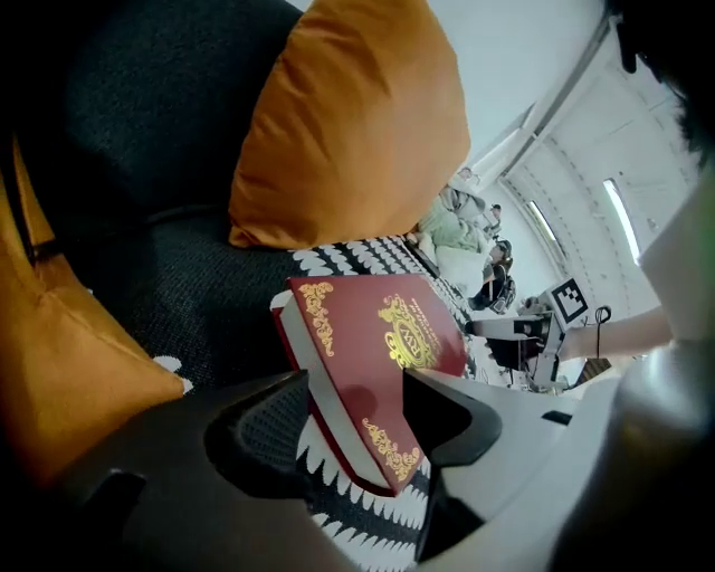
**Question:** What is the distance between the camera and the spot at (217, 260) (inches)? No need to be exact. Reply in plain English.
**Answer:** Seen from the camera, the spot at (217, 260) lies at a depth of 6in.

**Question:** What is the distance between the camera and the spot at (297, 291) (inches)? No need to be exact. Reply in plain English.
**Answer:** Seen from the camera, the spot at (297, 291) lies at a depth of 4in.

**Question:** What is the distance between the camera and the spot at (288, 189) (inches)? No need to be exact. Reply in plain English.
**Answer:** Seen from the camera, the spot at (288, 189) lies at a depth of 6in.

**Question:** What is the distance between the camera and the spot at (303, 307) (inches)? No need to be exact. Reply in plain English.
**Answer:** Seen from the camera, the spot at (303, 307) lies at a depth of 4in.

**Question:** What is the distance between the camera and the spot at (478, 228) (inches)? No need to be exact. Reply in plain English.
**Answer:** Seen from the camera, the spot at (478, 228) lies at a depth of 24in.

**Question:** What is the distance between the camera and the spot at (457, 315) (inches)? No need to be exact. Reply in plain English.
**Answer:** Seen from the camera, the spot at (457, 315) lies at a depth of 17in.

